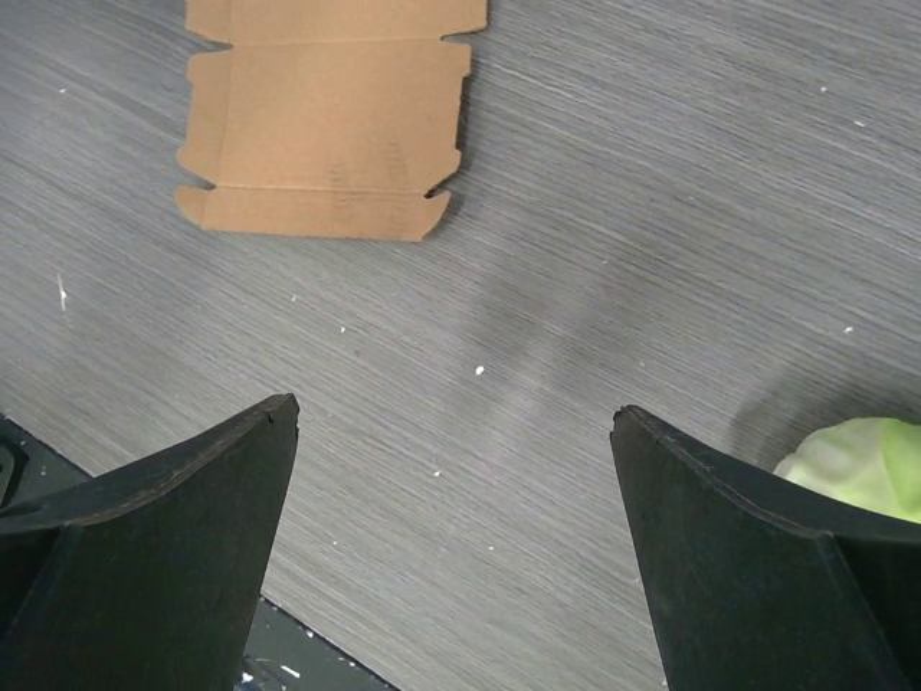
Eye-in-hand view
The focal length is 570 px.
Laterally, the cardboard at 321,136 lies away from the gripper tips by 0.08 m to the left.
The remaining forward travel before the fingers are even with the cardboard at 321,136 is 0.20 m.
